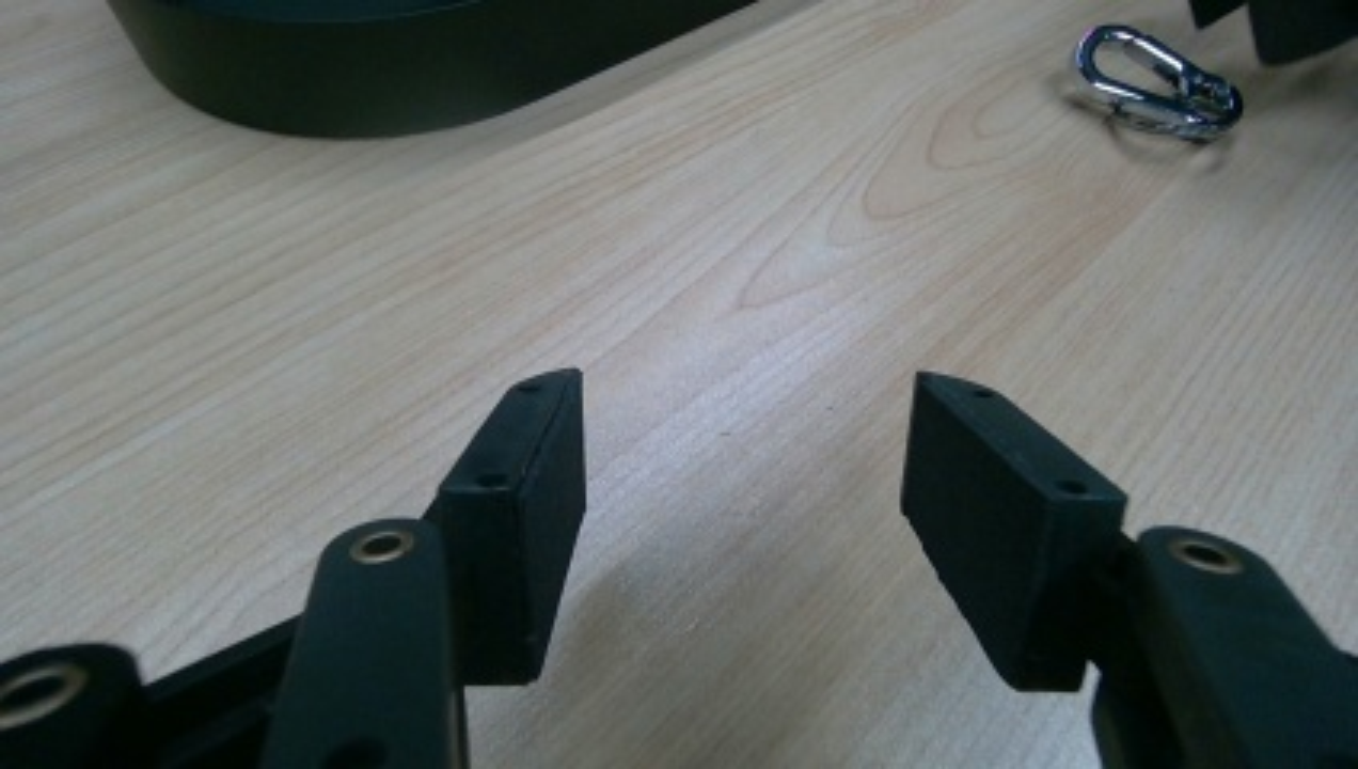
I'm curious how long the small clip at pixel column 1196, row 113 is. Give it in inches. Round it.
2 inches.
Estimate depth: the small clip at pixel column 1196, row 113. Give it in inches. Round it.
8 inches.
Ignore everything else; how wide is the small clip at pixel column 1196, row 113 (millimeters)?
22 millimeters.
